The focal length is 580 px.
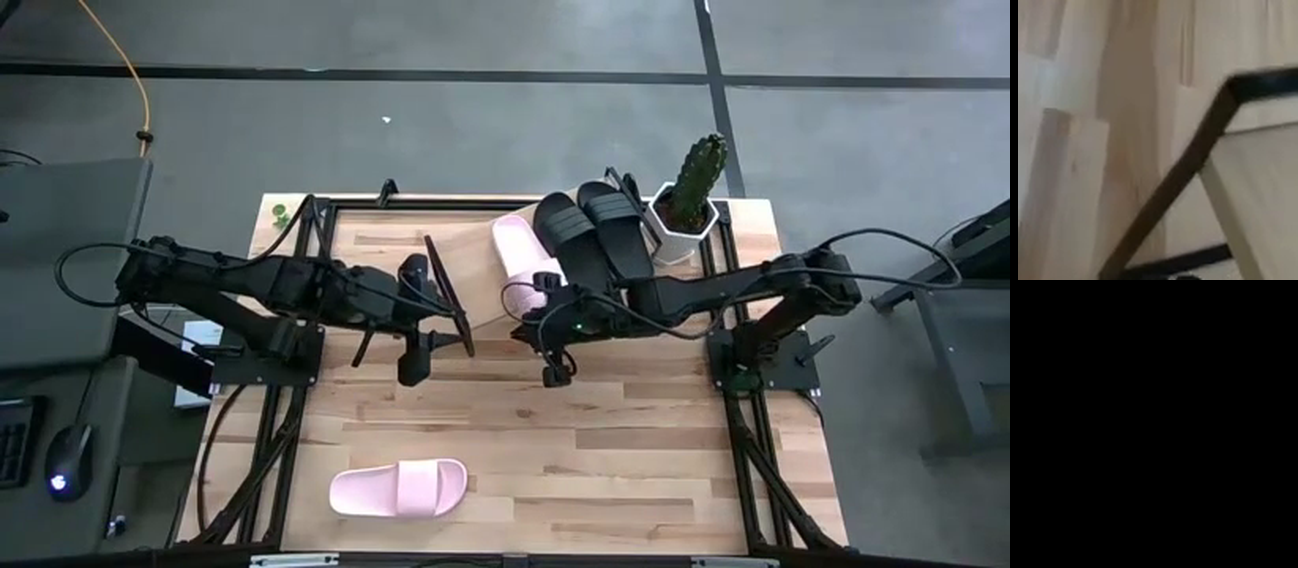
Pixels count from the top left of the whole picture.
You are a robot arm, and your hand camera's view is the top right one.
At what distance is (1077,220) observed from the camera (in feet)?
1.108

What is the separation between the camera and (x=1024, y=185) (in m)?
0.340

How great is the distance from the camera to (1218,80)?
1.434ft

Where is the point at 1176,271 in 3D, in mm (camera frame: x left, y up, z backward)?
(-11, -79, -338)

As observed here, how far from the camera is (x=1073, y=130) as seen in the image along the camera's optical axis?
14.70 inches

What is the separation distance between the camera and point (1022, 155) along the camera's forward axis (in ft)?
1.153

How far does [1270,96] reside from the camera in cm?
18.1

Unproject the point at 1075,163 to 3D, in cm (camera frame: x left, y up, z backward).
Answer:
(5.2, -1.5, -35.9)

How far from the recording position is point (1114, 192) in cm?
35.6

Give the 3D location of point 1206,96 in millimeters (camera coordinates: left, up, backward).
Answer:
(-35, 30, -424)

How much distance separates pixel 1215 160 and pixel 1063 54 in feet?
0.757

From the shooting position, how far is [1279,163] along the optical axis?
0.210m

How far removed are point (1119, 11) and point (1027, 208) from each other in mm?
184

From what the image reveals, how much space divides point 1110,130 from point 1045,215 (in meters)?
0.079

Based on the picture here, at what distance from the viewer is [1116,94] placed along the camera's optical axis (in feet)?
1.313
